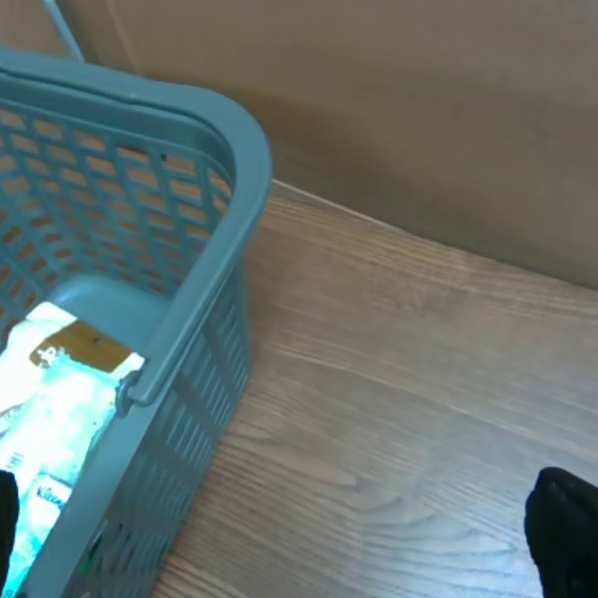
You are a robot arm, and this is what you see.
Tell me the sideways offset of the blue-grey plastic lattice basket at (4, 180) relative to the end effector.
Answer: 21.2 cm left
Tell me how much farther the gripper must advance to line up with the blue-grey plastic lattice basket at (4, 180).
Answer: Around 36.1 cm
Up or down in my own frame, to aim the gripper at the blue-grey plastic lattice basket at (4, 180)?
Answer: Down
